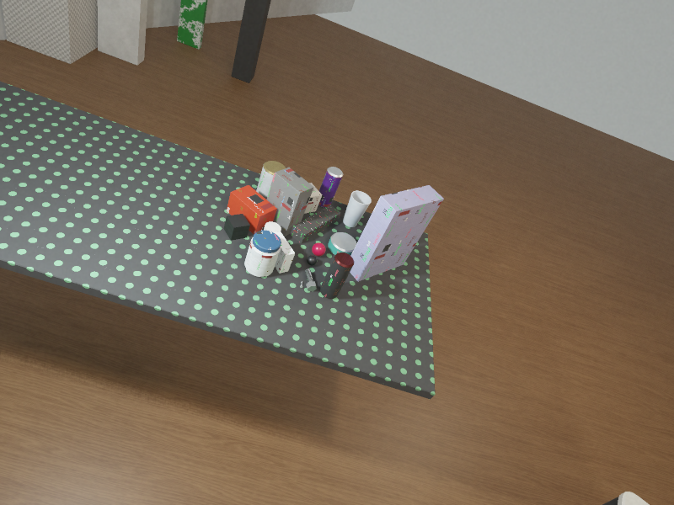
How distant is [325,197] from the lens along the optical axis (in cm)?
150.4

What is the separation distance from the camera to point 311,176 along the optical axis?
2884 millimetres

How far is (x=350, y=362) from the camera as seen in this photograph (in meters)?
1.131

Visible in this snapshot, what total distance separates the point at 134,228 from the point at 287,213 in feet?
1.333

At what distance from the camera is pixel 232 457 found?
1.549m

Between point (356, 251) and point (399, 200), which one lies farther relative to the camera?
point (356, 251)

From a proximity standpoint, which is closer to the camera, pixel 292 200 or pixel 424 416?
pixel 292 200

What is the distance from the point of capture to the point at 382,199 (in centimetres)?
119.1

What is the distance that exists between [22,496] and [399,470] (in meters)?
1.189

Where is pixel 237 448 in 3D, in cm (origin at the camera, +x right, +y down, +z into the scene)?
(-33.8, 66.4, 157.6)

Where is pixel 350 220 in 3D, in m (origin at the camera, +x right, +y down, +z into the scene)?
(0.042, -0.104, 1.489)

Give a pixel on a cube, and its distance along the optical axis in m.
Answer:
[237,226], 1.263 m

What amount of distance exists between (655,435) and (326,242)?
6.669ft

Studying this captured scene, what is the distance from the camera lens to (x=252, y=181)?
4.955ft

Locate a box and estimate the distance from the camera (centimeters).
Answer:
[251, 208], 129.9 centimeters

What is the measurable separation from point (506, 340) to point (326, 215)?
4.730 ft

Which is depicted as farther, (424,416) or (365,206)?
(424,416)

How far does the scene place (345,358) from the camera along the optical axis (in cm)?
113.5

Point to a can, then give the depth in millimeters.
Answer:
(329, 186), 1474 millimeters

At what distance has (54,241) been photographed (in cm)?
109.5
